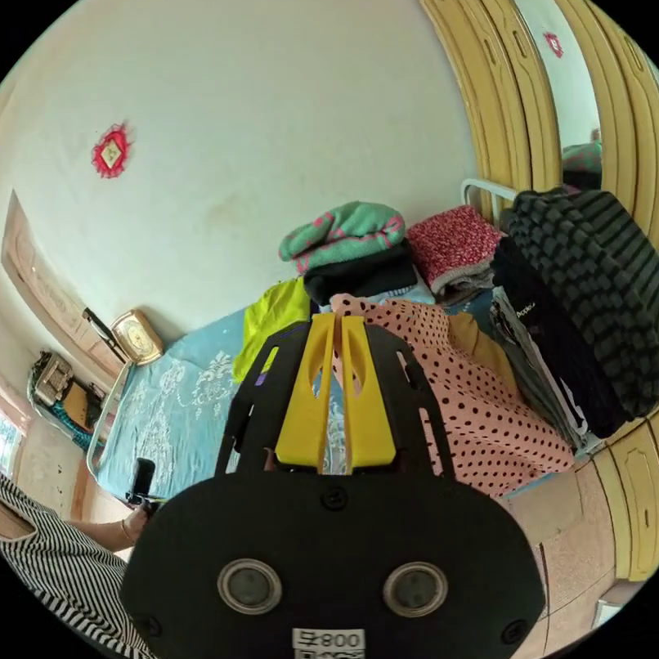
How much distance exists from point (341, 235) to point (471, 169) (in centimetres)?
96.2

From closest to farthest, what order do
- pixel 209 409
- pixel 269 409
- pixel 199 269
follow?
pixel 269 409 → pixel 209 409 → pixel 199 269

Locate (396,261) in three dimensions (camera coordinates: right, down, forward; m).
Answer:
(0.185, -0.190, 0.604)

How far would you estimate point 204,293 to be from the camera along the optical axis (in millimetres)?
1225

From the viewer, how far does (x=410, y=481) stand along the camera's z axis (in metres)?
0.048

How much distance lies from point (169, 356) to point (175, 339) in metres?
0.165

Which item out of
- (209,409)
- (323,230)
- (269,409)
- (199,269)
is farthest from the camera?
(199,269)

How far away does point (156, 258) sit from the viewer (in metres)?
1.044

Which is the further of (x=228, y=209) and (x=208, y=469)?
(x=228, y=209)

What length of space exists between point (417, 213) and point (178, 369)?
1565mm

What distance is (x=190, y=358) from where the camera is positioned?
1.173 metres

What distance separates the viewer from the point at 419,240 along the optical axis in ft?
2.510

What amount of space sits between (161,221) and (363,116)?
1.100 metres

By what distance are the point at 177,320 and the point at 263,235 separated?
0.848 metres

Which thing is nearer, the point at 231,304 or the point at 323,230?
the point at 323,230

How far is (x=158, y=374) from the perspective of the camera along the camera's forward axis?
1.218 m

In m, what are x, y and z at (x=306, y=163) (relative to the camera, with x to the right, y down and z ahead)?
(-0.107, -0.729, 0.849)

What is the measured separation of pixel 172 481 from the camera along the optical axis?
2.154 feet

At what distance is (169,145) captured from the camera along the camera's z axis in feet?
2.260

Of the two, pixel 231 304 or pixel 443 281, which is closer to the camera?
pixel 443 281

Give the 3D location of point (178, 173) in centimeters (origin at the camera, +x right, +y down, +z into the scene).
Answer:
(-71.5, -72.0, 78.7)

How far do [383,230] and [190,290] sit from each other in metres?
1.144

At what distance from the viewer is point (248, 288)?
1226 mm
